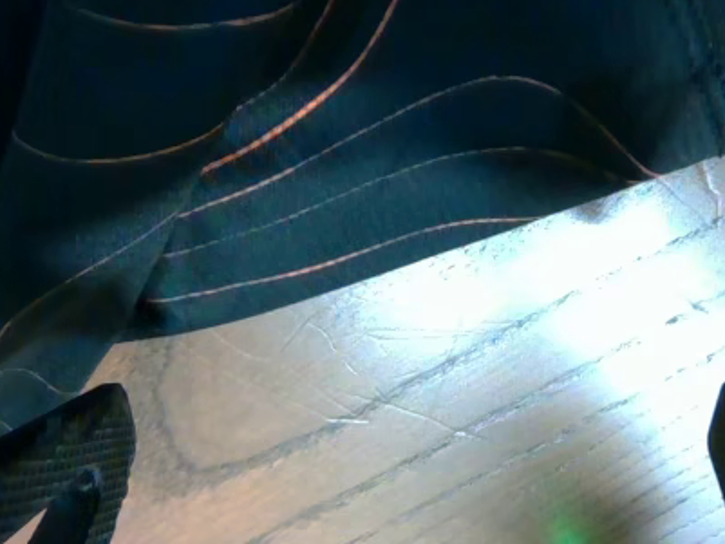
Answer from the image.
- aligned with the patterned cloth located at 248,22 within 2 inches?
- No
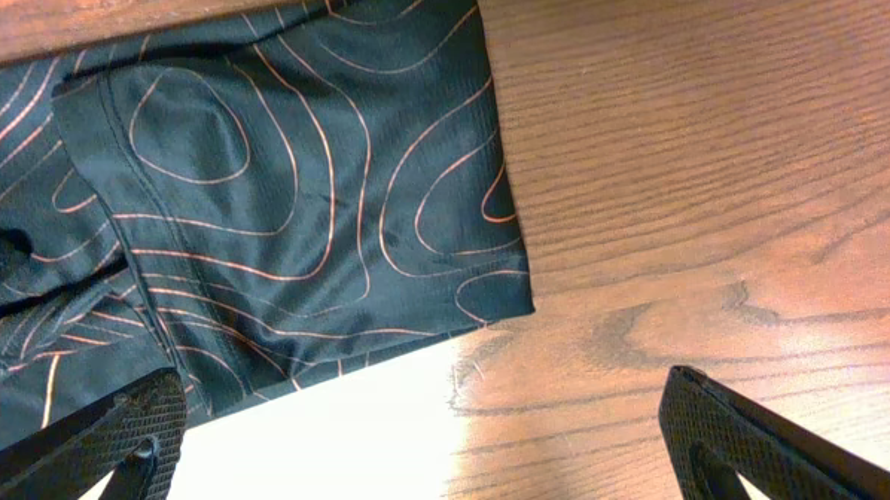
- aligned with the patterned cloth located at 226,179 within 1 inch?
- No
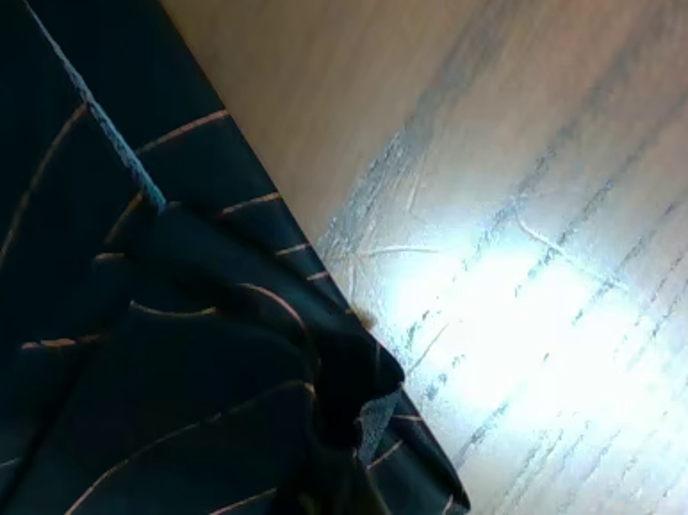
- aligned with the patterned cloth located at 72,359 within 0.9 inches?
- No
